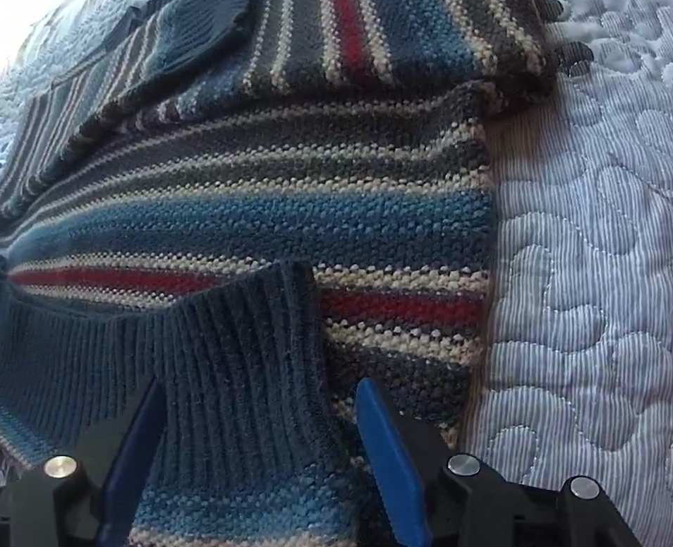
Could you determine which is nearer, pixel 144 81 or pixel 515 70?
pixel 515 70

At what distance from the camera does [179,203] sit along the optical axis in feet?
0.714

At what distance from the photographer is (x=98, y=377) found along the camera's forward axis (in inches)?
8.07

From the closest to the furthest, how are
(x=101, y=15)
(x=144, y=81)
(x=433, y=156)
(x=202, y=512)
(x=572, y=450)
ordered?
(x=572, y=450) < (x=202, y=512) < (x=433, y=156) < (x=144, y=81) < (x=101, y=15)

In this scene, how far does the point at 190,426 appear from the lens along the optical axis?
0.166 m

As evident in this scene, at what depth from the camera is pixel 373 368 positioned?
5.81 inches

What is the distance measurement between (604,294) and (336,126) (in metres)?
0.137

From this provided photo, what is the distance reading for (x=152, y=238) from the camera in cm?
21.9

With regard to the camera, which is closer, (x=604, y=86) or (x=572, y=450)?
(x=572, y=450)

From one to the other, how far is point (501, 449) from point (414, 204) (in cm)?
9.5

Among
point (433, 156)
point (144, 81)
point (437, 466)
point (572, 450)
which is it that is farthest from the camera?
point (144, 81)

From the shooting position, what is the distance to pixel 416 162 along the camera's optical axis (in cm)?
17.7

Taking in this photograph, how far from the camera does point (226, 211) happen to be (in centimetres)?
20.0

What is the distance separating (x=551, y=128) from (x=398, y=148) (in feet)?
0.230

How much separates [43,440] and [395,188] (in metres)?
0.243

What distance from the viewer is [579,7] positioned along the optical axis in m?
0.168

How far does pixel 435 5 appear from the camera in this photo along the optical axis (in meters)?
0.180

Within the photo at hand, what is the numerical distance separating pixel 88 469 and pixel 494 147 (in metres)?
0.183

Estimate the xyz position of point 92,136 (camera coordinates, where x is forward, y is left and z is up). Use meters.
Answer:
(0.272, 0.177, 0.103)

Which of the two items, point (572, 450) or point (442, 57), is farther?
point (442, 57)

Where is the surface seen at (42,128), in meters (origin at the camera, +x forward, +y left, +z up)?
(0.396, 0.332, 0.172)

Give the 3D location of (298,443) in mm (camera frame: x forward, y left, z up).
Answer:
(135, 11, -56)

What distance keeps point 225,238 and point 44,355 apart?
0.534 feet
